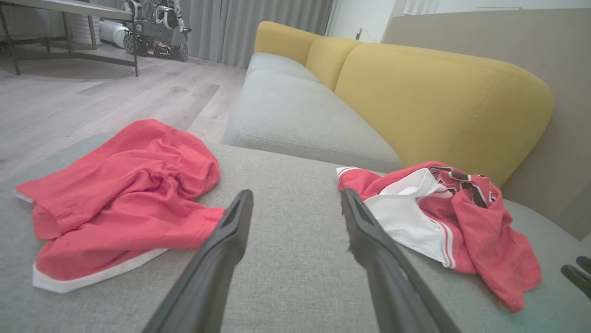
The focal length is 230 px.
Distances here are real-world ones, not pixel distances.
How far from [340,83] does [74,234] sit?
1.549m

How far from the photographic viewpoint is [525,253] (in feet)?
0.965

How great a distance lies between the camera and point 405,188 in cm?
30.3

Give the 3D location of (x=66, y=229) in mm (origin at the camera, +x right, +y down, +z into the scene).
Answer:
(-186, 43, 175)

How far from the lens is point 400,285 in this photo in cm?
6.0

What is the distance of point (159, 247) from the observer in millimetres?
191

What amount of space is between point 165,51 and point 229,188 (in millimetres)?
3108

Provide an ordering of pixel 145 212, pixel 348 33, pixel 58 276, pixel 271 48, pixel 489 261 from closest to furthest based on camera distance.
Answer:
pixel 58 276 → pixel 145 212 → pixel 489 261 → pixel 348 33 → pixel 271 48

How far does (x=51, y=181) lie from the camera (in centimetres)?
21.1

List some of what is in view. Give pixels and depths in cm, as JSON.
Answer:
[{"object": "plump yellow backrest", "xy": [438, 101], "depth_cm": 67.0}]

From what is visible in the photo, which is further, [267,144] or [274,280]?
[267,144]

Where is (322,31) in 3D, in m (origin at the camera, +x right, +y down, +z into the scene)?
(0.396, -2.123, 3.246)

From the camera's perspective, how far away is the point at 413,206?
0.947 feet

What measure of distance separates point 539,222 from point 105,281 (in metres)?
0.770

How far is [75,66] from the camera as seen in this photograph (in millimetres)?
1668

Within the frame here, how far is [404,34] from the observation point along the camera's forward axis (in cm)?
142.0

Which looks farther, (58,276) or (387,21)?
(387,21)

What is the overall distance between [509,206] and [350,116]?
58.5 centimetres
